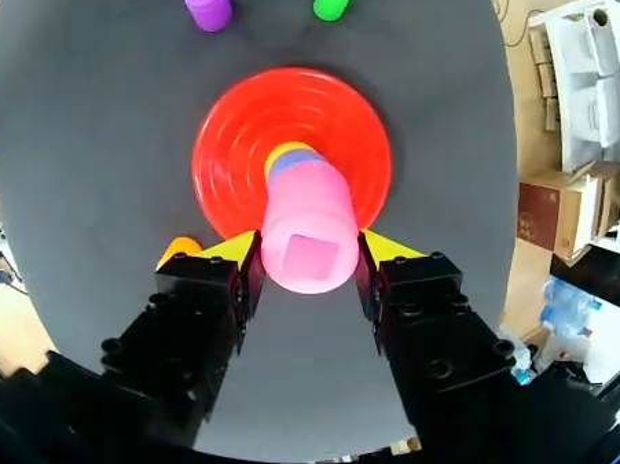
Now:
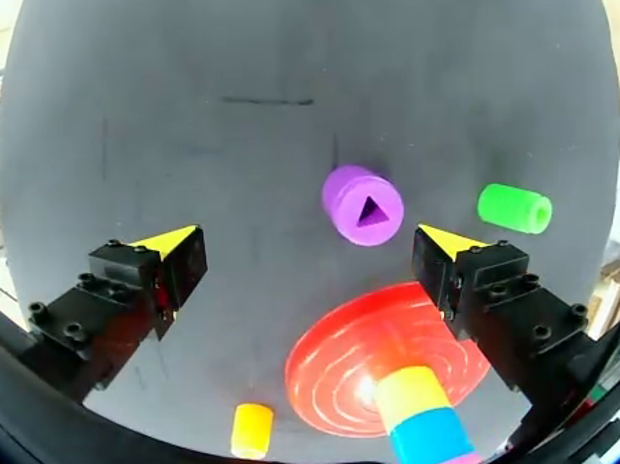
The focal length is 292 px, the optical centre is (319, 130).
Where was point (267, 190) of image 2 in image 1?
[163, 23]
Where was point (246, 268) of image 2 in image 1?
[154, 79]
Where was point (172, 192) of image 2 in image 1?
[109, 46]
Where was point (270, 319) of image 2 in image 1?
[173, 120]
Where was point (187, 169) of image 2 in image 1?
[118, 28]
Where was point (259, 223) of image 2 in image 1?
[160, 45]
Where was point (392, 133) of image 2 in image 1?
out of view
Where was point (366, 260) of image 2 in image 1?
[231, 53]
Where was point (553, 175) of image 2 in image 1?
out of view
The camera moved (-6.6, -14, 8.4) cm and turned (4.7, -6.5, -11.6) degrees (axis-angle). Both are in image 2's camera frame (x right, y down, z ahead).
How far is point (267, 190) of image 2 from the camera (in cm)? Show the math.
In image 1: (163, 23)
Lens distortion: too large to triangulate
Estimated depth ≈ 16.8 cm
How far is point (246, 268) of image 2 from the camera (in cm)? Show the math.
In image 1: (154, 79)
Lens distortion: too large to triangulate
Estimated depth ≈ 16.6 cm
